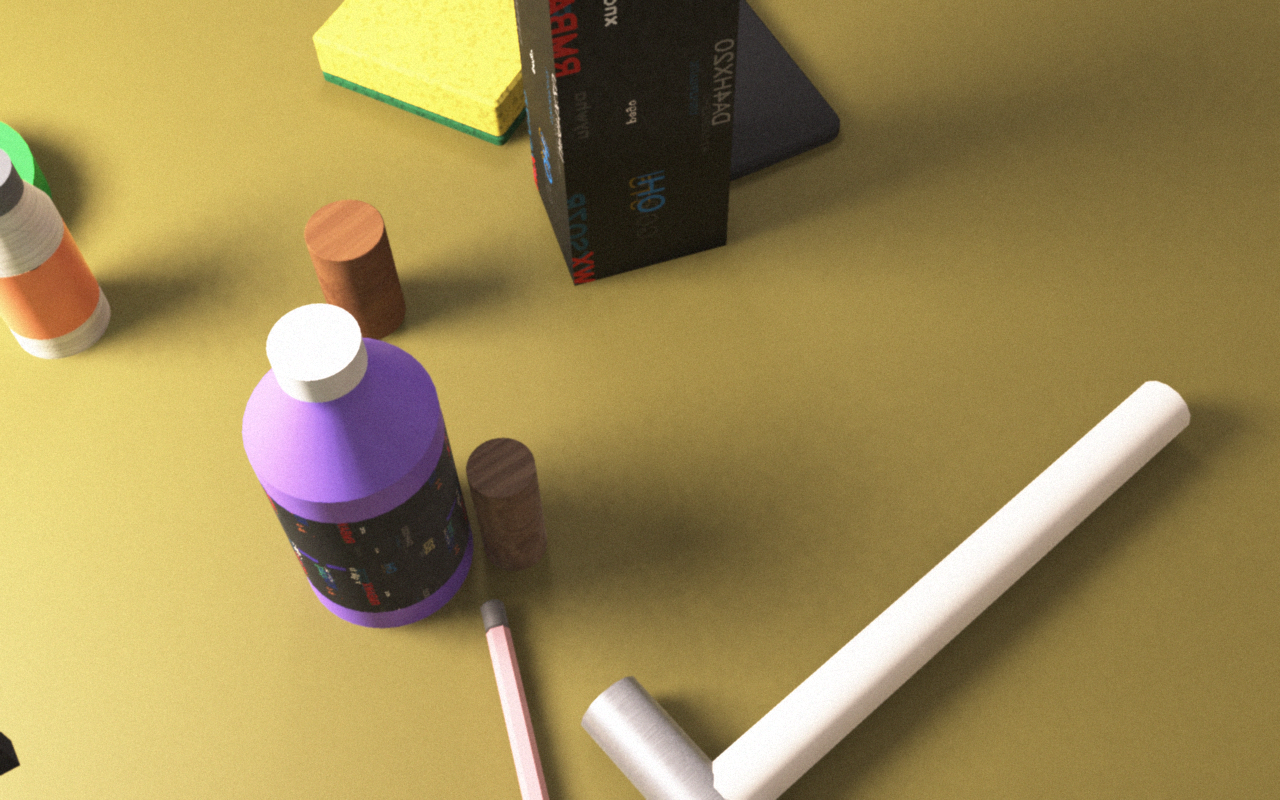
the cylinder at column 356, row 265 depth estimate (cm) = 58.8
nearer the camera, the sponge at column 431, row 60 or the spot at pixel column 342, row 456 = spot at pixel column 342, row 456
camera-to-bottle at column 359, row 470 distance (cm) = 46.8
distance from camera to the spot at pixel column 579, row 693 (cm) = 54.1
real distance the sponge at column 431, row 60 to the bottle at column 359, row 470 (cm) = 29.1
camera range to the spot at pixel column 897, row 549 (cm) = 57.2
